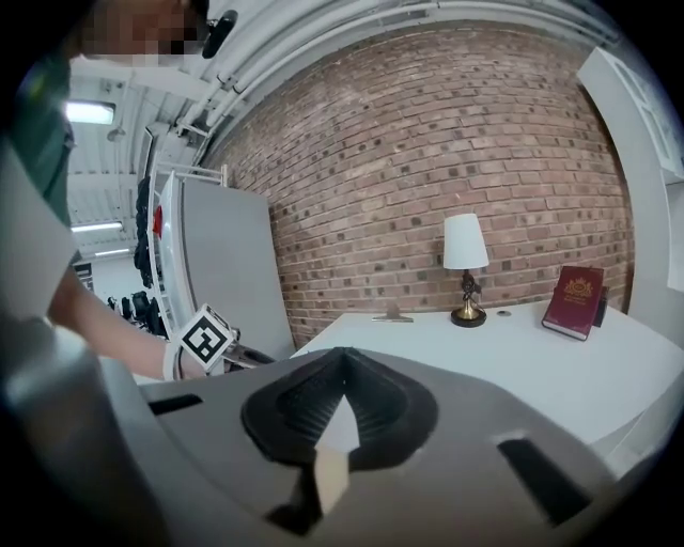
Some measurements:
Input: Say how far the spot at pixel x=229, y=216 is from the spot at pixel x=446, y=318. Use centimeters. Digits only.
Output: 108.1
Input: Say how far the spot at pixel x=325, y=230 is from the spot at pixel x=255, y=131. Use centimeters. Digits only.
Output: 112.7
Input: Say how far the spot at pixel x=341, y=388 is from the spot at pixel x=478, y=254. Use centimeters. Digits only.
Output: 54.3
Input: the spot at pixel x=293, y=223 vs the spot at pixel x=446, y=318, which is further away
Output: spot at pixel x=293, y=223
Input: the depth at the spot at pixel x=255, y=131? Use centimeters. Digits only.
Output: 99.2
Input: is the spot at pixel x=229, y=216 further away than 200 centimetres from cam
Output: no
